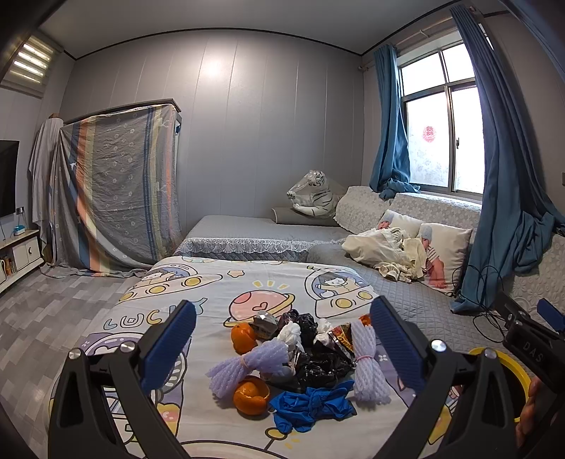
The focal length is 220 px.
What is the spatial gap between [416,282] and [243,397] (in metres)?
1.119

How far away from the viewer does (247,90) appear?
6.803 feet

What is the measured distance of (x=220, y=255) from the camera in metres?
1.498

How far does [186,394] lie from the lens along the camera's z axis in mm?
236

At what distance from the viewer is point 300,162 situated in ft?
8.026

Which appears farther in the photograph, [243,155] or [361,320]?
[243,155]

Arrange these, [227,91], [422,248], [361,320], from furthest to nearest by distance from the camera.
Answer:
[227,91]
[422,248]
[361,320]

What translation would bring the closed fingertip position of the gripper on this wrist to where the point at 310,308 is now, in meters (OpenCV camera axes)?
(0.069, 0.134, 0.382)

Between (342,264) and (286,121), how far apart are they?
6.211 ft

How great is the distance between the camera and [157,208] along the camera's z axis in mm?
1726

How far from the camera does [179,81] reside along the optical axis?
183.9 cm

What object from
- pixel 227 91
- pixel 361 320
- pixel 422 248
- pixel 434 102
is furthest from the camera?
pixel 227 91

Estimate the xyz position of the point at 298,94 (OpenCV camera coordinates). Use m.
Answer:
(0.197, -1.769, 2.211)

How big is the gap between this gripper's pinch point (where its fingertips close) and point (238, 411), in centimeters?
22.7

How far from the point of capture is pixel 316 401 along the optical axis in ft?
0.729

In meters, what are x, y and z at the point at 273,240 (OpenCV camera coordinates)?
(-0.070, 0.003, 1.604)

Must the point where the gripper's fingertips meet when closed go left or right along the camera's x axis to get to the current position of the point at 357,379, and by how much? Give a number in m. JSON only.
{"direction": "right", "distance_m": 0.110}

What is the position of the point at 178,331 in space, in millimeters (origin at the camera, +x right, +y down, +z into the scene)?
(-52, 45, 92)

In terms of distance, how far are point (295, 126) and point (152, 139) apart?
159.8 cm

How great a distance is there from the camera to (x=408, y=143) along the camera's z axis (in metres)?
1.897

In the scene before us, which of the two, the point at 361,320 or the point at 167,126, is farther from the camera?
the point at 167,126

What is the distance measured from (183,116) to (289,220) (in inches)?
67.69

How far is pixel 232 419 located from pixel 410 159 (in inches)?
97.78

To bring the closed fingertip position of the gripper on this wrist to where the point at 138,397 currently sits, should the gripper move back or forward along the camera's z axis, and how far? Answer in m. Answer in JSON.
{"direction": "back", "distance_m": 0.089}

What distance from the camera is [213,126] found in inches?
83.34

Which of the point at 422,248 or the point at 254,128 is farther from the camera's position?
the point at 254,128

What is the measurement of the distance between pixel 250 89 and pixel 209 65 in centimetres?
64.6
